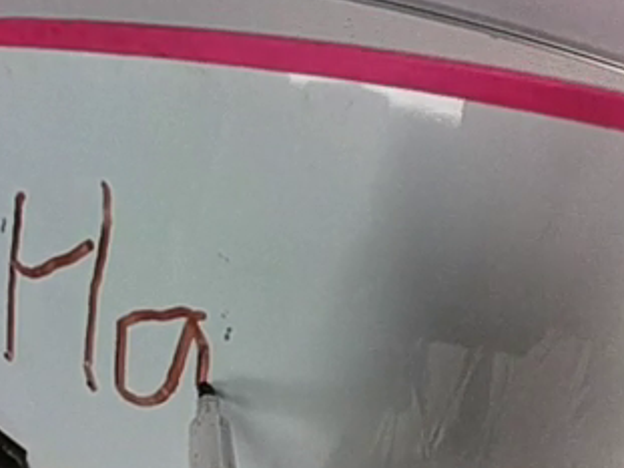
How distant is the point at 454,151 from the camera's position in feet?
0.375

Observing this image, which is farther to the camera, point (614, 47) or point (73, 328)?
point (614, 47)

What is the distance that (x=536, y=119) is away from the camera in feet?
0.357

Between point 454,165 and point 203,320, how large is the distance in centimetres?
5.9

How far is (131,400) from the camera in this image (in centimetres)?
15.1

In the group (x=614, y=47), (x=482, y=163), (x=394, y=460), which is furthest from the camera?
(x=614, y=47)

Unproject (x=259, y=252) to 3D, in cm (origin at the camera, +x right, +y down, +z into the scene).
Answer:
(-1.0, 0.3, 13.0)

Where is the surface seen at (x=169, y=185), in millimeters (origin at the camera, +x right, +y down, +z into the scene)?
(-27, -9, 130)

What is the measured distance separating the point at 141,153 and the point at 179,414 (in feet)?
0.197

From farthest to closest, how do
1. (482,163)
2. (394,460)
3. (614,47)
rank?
1. (614,47)
2. (394,460)
3. (482,163)

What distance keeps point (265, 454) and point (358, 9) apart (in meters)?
0.469

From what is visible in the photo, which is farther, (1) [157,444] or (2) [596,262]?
(1) [157,444]

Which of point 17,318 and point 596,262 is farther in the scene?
point 17,318

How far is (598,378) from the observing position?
0.399ft

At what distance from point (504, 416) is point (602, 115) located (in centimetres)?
6.0

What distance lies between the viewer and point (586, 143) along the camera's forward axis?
108mm

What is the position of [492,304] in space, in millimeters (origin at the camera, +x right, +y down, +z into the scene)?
(33, 12, 122)

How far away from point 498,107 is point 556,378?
5.2 centimetres

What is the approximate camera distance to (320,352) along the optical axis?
0.135 meters

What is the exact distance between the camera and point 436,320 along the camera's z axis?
12.6 centimetres

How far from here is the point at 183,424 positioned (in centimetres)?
15.0

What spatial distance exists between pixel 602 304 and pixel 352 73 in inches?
2.36

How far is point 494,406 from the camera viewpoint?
0.424 ft
